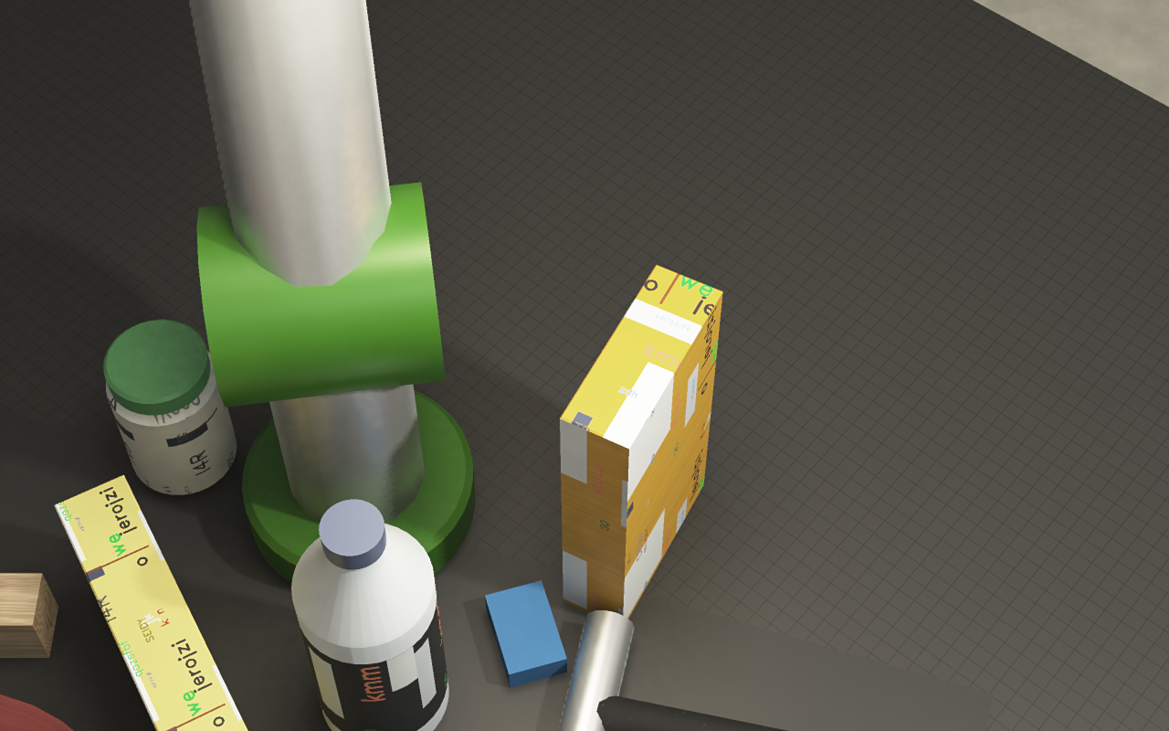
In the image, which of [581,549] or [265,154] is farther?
[581,549]

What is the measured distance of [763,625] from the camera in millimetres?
1039

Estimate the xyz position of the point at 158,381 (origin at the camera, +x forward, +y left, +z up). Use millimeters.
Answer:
(1012, 228, -9)

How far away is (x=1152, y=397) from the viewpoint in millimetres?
1125

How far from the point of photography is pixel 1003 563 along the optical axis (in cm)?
106.1

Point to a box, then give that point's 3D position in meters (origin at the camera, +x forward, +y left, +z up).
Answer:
[637, 442], at (0.896, -0.025, -0.037)

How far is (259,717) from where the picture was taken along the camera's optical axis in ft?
3.302

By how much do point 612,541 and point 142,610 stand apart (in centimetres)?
23.7

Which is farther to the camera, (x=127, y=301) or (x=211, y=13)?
(x=127, y=301)

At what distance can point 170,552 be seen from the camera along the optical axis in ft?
3.490

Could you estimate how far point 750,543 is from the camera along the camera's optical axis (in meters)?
1.068

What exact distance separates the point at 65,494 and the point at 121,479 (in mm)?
120

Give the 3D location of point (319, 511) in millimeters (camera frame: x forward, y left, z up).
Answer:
(1024, 144, -79)

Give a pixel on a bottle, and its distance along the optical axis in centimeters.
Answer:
(371, 623), 88.9 centimeters

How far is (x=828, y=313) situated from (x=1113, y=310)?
17.5 cm

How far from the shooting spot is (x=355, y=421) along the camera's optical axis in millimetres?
948

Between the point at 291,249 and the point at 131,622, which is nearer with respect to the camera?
the point at 291,249

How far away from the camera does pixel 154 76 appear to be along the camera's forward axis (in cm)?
127.4

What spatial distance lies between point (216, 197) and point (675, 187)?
29.4 cm
